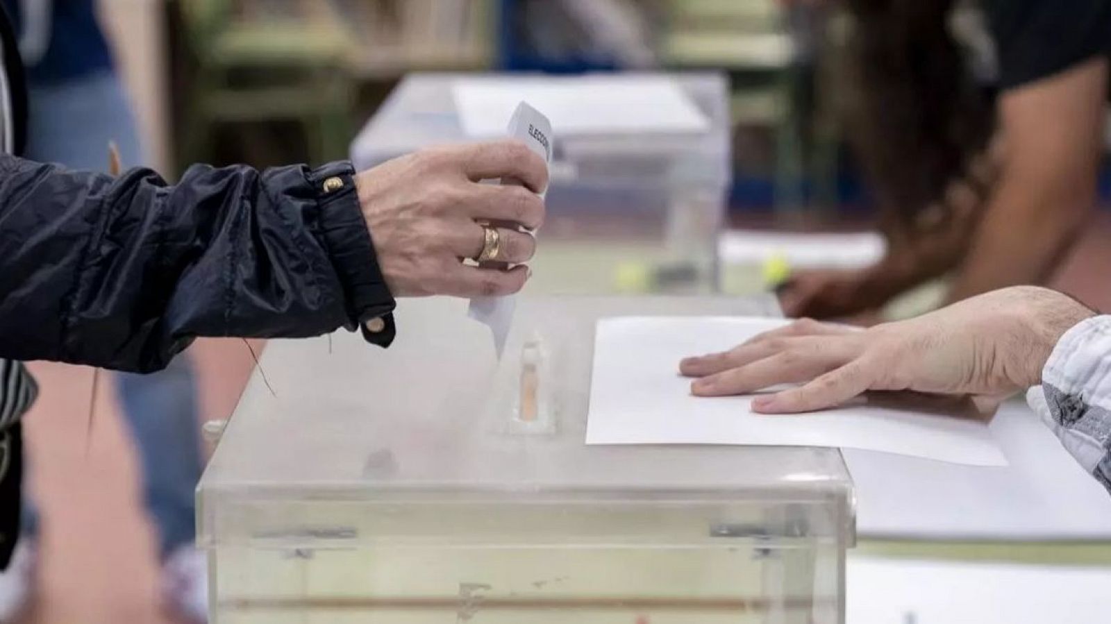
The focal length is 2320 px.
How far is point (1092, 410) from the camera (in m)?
1.195
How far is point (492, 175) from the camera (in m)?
1.210
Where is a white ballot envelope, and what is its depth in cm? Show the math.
Position in the image: (541, 146)
Edge pixels: (499, 357), (535, 109)
Size in the image = sqrt((535 - 499)**2 + (357 - 109)**2) = 251 px
Real size ~ 13.3 cm
Distance = focal length * real size / size in the image = 2320 * 13.3 / 251 = 122.9 cm
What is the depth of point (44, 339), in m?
1.176
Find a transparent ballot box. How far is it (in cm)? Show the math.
Position in the image: (594, 173)
Edge pixels: (385, 103), (721, 220)
Size in the image = sqrt((721 - 385)**2 + (220 - 103)**2) = 356 px
Real size ~ 30.2 cm
Distance = focal length * real size / size in the image = 2320 * 30.2 / 356 = 196.8 cm
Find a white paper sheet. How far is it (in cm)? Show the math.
Position in the image: (730, 420)
Edge pixels: (594, 370), (1003, 457)
Size in the image = sqrt((1003 - 594)**2 + (457 - 370)**2) = 418 px
Real size ~ 22.3 cm
Distance = focal length * real size / size in the image = 2320 * 22.3 / 418 = 123.8 cm
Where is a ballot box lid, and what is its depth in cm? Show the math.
Position in the image: (473, 429)
Edge pixels: (229, 421), (838, 452)
Size in the image = sqrt((838 - 229)**2 + (452 - 421)**2) = 610 px
Real size ~ 30.9 cm
Distance = focal length * real size / size in the image = 2320 * 30.9 / 610 = 117.5 cm
